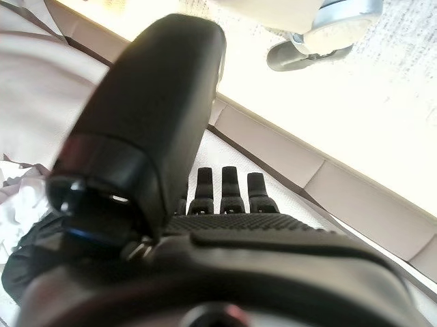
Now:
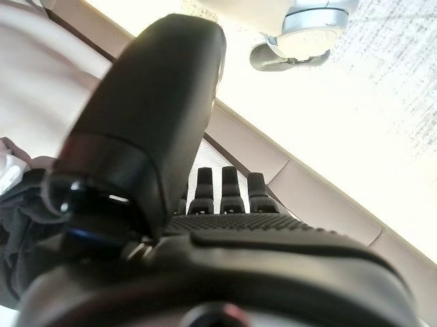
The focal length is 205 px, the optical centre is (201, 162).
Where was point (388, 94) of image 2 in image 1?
[422, 80]
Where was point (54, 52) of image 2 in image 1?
[77, 76]
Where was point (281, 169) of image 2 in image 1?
[319, 169]
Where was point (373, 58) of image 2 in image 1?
[402, 44]
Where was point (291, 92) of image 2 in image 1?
[315, 88]
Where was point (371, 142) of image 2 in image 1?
[409, 133]
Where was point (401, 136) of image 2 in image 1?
out of view
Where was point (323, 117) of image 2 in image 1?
[353, 111]
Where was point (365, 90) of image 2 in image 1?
[397, 78]
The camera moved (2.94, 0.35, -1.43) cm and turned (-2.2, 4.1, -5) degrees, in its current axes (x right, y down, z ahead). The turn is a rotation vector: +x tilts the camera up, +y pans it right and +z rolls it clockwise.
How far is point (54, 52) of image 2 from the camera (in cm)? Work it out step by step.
Match in image 1: (77, 76)
Lens distortion: small
Corrected for the turn = (77, 76) rotated by (2.2, -4.1, 5) degrees = (62, 50)
Parallax in x = 62 − 54 = 8 px, too small to triangulate
Depth by eye ≈ 45.5 cm
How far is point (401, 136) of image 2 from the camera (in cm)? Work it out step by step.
Match in image 1: out of view, so can't triangulate
Depth by eye ≈ 55.7 cm
